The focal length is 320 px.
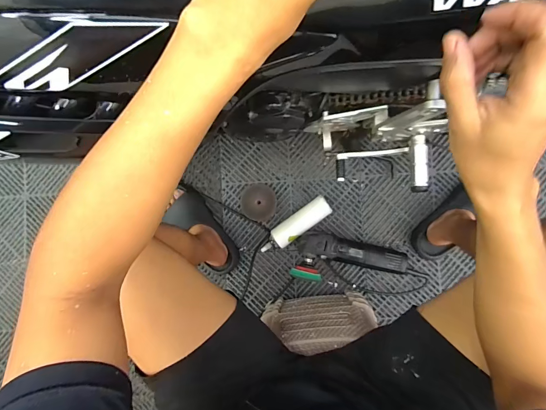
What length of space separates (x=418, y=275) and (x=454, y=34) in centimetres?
76.0

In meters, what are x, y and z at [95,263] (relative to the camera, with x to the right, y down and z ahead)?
(-0.132, 0.044, 0.249)

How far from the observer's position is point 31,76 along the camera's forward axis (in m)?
0.29

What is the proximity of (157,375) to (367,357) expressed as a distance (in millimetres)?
299

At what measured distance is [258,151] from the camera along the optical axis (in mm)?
928

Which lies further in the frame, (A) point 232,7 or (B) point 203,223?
(B) point 203,223

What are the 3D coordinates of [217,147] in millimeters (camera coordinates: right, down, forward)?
(-159, -168, 947)

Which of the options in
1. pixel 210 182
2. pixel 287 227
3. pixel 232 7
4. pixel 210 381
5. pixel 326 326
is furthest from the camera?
pixel 210 182

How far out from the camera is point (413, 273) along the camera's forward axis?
2.805 ft

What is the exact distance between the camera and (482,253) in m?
0.28

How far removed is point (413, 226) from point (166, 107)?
2.610 ft

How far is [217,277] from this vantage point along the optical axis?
0.94 metres

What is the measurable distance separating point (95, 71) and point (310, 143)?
661mm

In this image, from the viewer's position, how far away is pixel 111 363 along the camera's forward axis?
9.45 inches

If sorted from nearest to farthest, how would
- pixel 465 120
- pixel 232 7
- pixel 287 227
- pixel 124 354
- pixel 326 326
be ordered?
pixel 232 7
pixel 465 120
pixel 124 354
pixel 326 326
pixel 287 227

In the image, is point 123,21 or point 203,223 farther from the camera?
point 203,223

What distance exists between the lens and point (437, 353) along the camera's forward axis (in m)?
0.42

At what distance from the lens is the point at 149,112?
0.22 m

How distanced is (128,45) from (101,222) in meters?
0.16

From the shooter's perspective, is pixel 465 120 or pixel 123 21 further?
pixel 123 21

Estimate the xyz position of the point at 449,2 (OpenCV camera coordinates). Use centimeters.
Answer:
(12.9, -14.7, 22.6)

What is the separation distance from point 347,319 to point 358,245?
0.22 meters

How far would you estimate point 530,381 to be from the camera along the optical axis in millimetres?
287
